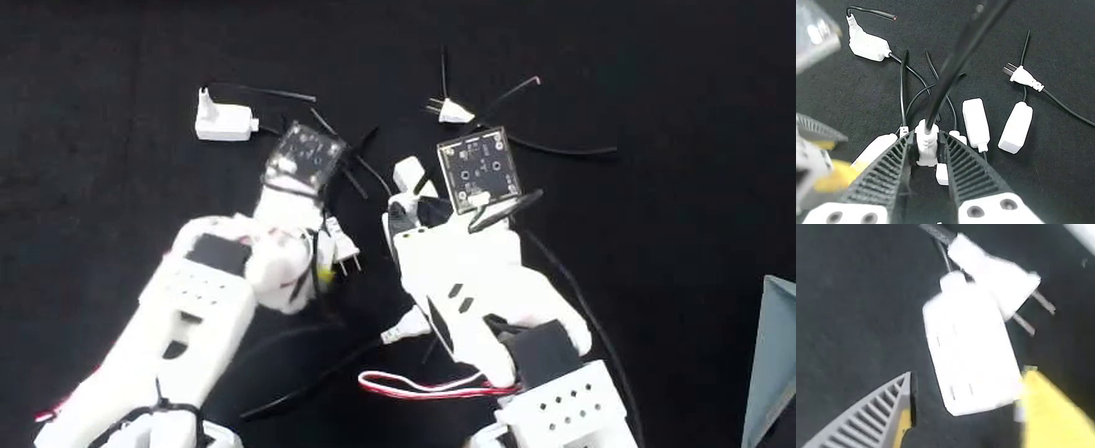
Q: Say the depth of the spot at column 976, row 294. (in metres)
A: 0.138 meters
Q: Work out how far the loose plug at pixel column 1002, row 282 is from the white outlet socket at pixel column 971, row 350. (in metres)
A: 0.031 meters
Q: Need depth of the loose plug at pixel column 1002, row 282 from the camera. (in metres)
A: 0.141 meters
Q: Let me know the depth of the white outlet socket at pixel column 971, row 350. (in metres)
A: 0.133 meters
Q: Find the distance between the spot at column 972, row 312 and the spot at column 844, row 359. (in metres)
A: 0.068 meters
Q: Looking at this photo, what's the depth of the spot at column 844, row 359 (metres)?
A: 0.163 meters
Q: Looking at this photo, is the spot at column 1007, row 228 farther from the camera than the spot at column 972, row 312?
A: yep
